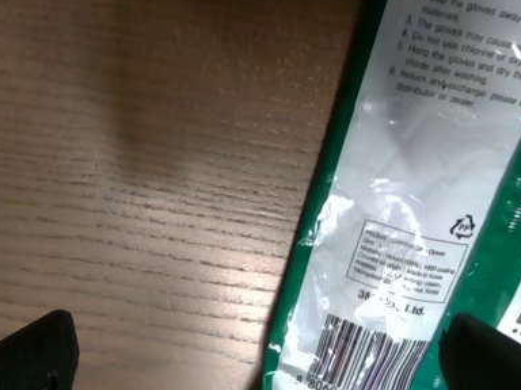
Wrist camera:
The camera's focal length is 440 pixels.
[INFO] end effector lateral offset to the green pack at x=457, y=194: 6.1 cm to the right.
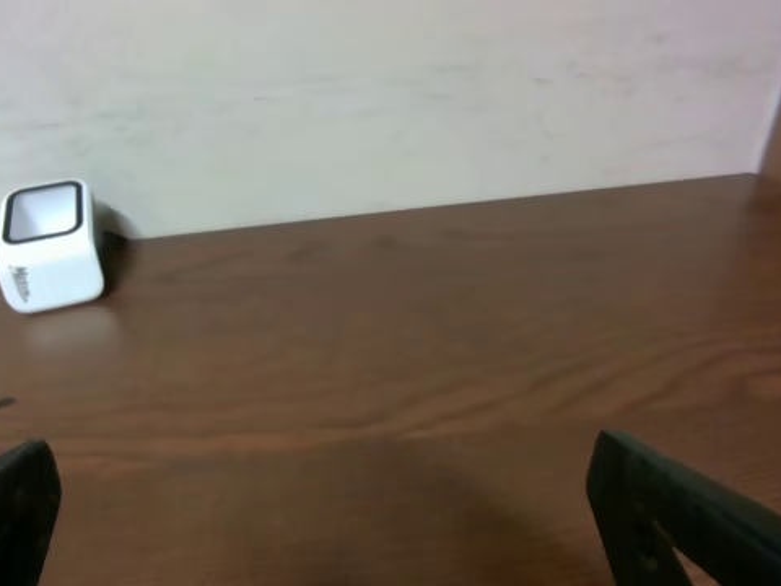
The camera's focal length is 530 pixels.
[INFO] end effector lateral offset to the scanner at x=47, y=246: 23.9 cm to the left.
